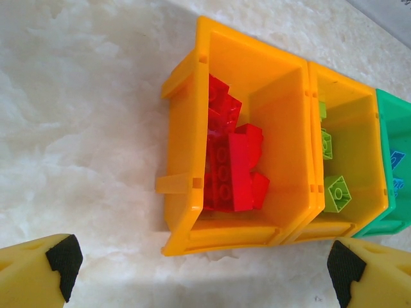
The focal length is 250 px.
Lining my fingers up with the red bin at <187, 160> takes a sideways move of 1.1 centimetres to the left.
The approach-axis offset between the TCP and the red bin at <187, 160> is 8.9 centimetres.
